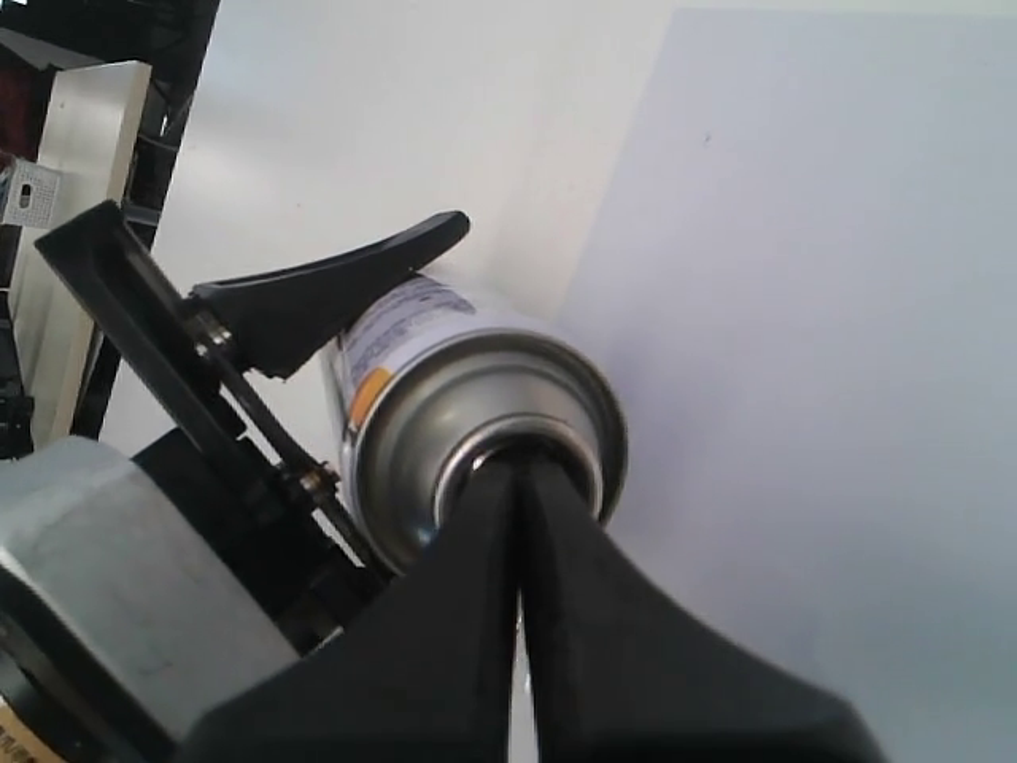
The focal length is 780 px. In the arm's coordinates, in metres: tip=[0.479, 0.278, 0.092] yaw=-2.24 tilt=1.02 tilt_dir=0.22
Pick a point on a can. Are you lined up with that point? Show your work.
Can: at (447, 380)
Spot straight below the gripper: (869, 557)
Gap right in the picture: about -0.017 m
Gap up in the picture: about 0.031 m
Picture right, in the arm's axes = (cos(yaw), sin(yaw)) = (cos(-2.24), sin(-2.24)) = (-0.620, -0.784)
Picture up, in the arm's axes = (-sin(yaw), cos(yaw)) = (0.784, -0.620)
Move = gap right * picture right + gap up * picture up = -0.017 * (-0.620, -0.784) + 0.031 * (0.784, -0.620) = (0.035, -0.006) m
New position = tip + move = (0.479, 0.278) + (0.035, -0.006) = (0.514, 0.272) m
Distance to move = sqrt(0.035^2 + (-0.006)^2) = 0.036 m
Lined up (within 0.02 m)? 0.036 >= 0.02, so no
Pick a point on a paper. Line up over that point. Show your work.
Paper: at (792, 298)
Spot straight below the gripper: (869, 557)
Gap right in the picture: about -0.016 m
Gap up in the picture: about 0.067 m
Picture right, in the arm's axes = (cos(yaw), sin(yaw)) = (cos(-2.24), sin(-2.24)) = (-0.620, -0.784)
Picture up, in the arm's axes = (-sin(yaw), cos(yaw)) = (0.784, -0.620)
Move = gap right * picture right + gap up * picture up = -0.016 * (-0.620, -0.784) + 0.067 * (0.784, -0.620) = (0.062, -0.029) m
New position = tip + move = (0.479, 0.278) + (0.062, -0.029) = (0.541, 0.249) m
Distance to move = sqrt(0.062^2 + (-0.029)^2) = 0.068 m
Already lined up (within 0.02 m)? 0.068 >= 0.02, so no
